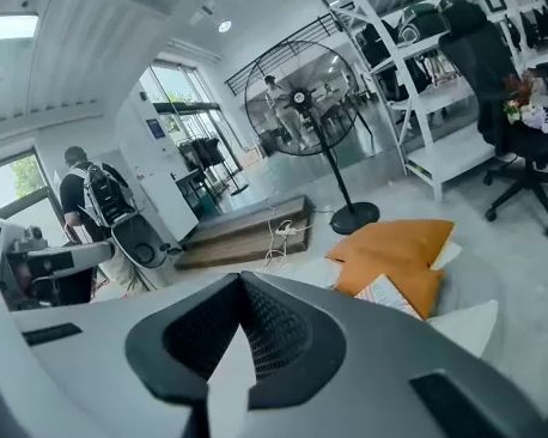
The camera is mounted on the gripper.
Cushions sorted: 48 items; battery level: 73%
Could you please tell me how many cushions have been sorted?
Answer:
48 items
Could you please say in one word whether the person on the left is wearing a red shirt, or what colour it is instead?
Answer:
Black
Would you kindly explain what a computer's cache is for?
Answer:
A cache keeps frequently used data close at hand so the computer can get to it faster.
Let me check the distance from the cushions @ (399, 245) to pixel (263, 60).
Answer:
Approximately 1.35 metres.
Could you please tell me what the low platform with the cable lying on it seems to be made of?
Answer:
It seems to be made of wood.
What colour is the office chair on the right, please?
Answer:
Black
